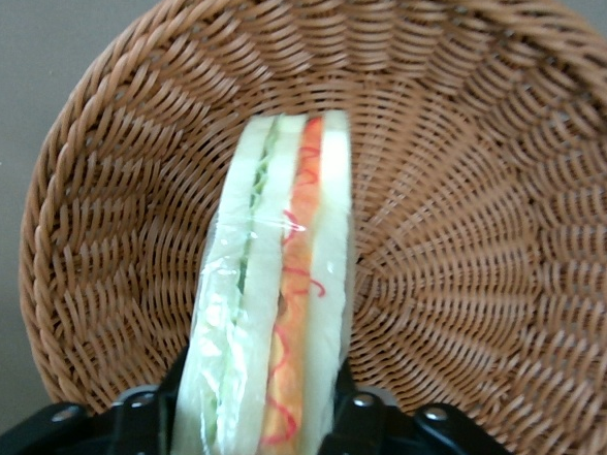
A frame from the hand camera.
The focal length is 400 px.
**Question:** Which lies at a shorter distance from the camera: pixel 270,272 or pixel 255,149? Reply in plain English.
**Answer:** The closer one is pixel 270,272.

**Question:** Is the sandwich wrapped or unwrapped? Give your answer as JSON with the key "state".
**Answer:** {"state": "wrapped"}

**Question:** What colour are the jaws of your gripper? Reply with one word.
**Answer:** Black

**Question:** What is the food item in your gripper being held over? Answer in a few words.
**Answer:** A round woven basket

